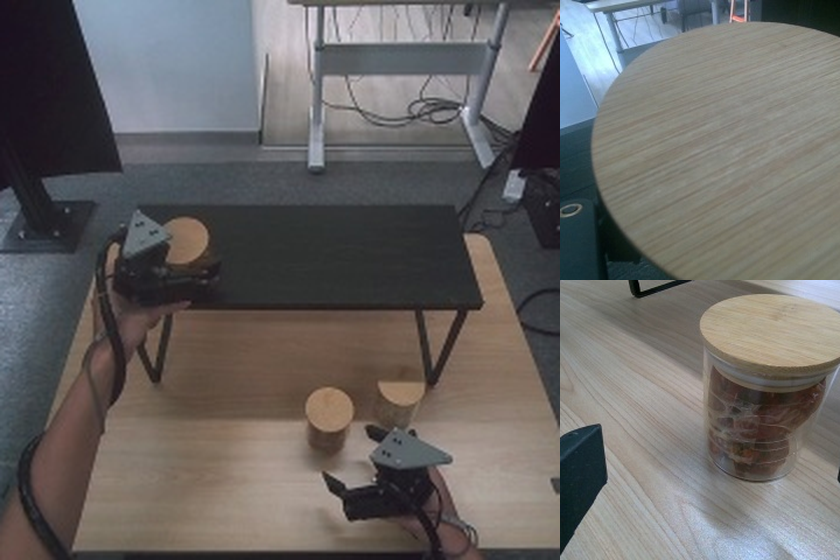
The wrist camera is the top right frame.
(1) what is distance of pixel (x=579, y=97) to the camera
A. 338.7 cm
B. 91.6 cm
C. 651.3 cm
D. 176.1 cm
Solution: D. 176.1 cm
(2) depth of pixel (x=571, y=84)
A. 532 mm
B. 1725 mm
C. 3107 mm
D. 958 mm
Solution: B. 1725 mm
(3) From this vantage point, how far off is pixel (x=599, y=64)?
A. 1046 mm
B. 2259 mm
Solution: B. 2259 mm
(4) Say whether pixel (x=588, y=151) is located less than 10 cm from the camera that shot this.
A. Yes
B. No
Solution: B. No
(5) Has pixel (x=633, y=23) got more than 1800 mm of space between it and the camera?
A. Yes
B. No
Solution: A. Yes
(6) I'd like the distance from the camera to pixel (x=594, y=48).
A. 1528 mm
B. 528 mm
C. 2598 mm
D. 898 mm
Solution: C. 2598 mm
